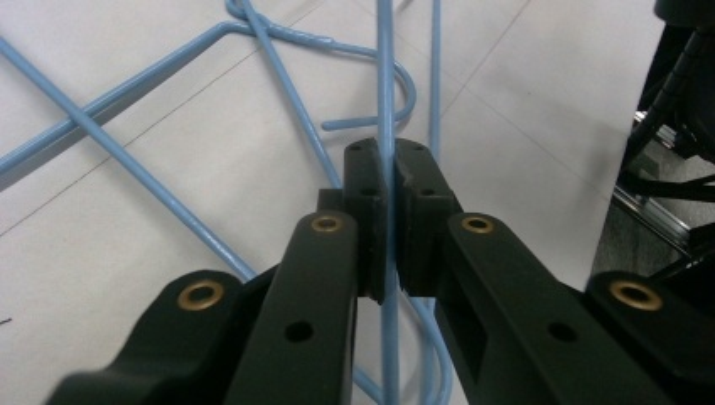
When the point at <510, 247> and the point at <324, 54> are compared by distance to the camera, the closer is the point at <510, 247>.
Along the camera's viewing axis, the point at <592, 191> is 20.9 centimeters out.
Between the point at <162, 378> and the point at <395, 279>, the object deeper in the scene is the point at <395, 279>.
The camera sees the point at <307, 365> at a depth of 4.8 centimeters.
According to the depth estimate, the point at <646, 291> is 6.3 centimeters from the camera.
